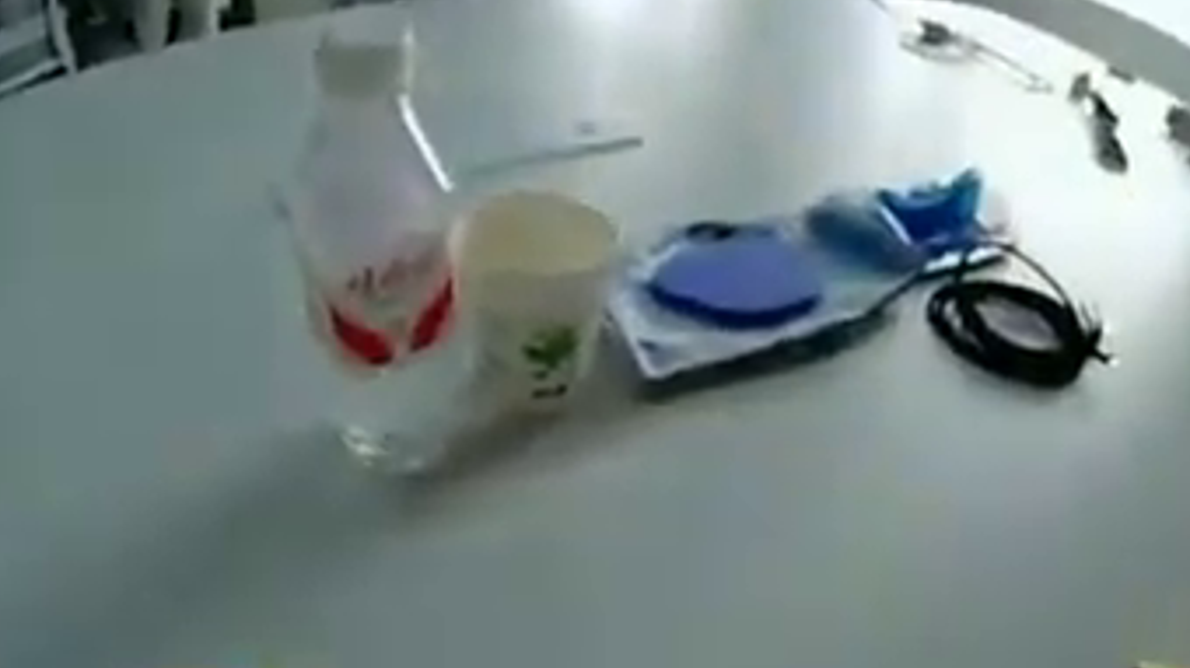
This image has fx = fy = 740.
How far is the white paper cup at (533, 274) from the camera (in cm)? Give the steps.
True span ≈ 9.7 cm
Endpoints: (501, 403), (554, 193)
Span in the image = √((554 - 501)² + (403 - 193)²) = 217 px
Depth = focal length × true span / span in the image = 740 × 9.7 / 217 = 33.1 cm
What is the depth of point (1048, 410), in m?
0.392
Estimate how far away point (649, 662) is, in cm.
24.7
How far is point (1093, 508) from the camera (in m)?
0.335
